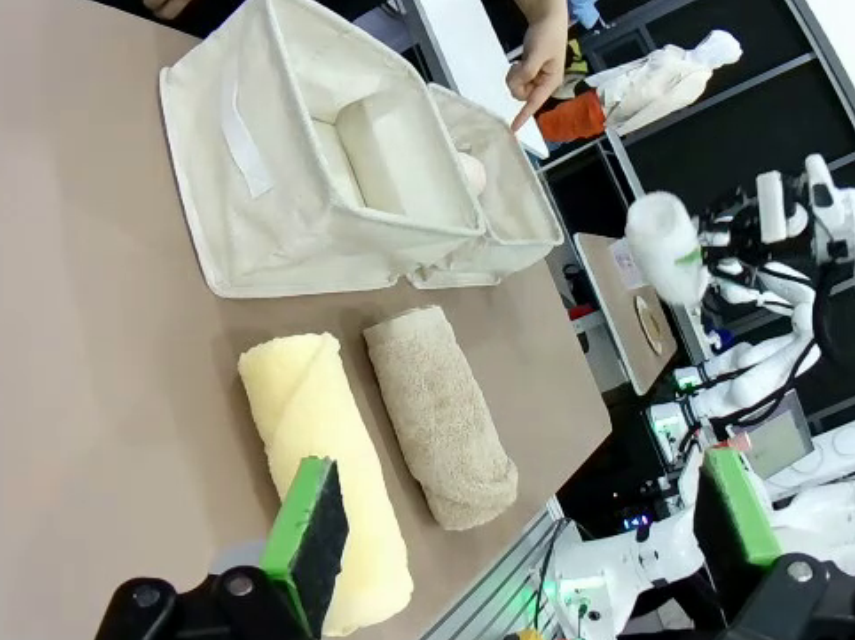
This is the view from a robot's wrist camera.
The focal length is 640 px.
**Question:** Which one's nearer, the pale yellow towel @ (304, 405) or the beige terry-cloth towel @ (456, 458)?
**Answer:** the pale yellow towel

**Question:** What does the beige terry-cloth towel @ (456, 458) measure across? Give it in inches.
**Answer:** approximately 3.4 in

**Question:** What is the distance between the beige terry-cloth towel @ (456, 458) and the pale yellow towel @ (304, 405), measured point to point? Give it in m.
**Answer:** approximately 0.183 m

